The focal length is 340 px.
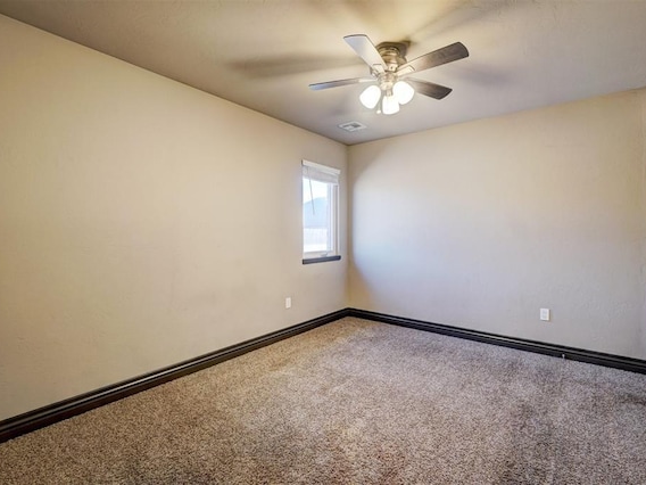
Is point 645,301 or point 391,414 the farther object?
point 645,301

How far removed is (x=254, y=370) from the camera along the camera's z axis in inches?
118

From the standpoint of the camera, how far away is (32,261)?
7.05ft

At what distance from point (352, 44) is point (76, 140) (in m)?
1.87

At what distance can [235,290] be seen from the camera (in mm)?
3358

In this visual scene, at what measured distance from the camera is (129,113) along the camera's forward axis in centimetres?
257

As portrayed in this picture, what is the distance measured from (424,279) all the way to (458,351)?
3.15 ft

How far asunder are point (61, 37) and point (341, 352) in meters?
3.23

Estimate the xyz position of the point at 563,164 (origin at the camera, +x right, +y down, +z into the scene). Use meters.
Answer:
(2.26, -0.73, 3.15)

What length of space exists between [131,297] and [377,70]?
7.75 ft

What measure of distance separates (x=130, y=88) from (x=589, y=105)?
12.6ft

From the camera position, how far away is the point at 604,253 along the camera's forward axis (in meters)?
2.97

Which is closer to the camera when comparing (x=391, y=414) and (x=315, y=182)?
(x=391, y=414)

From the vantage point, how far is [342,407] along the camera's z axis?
7.66 feet

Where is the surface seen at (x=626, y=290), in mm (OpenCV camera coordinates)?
(2621, 418, 2875)

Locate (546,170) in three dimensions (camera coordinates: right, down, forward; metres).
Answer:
(2.16, -0.70, 3.24)

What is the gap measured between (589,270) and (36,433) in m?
4.32

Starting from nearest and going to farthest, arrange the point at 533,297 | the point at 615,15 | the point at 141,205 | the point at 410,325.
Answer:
the point at 615,15, the point at 141,205, the point at 533,297, the point at 410,325

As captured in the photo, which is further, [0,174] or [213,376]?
[213,376]

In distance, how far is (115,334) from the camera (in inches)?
99.2

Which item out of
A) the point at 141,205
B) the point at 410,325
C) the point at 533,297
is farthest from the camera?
the point at 410,325

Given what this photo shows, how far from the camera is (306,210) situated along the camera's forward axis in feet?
13.8

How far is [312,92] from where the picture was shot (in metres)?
3.01
